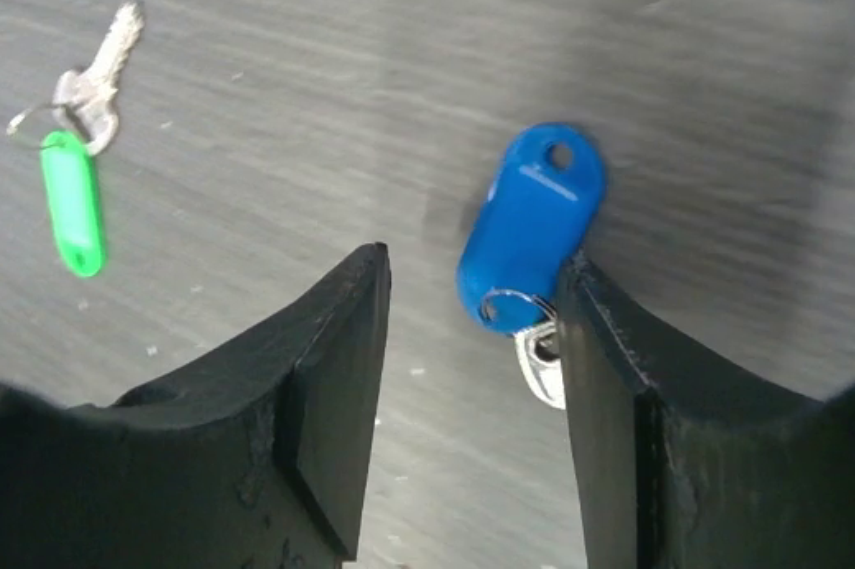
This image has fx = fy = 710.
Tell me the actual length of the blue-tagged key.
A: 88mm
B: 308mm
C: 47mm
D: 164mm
C
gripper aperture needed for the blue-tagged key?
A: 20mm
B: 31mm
A
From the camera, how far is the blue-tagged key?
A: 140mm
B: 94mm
A
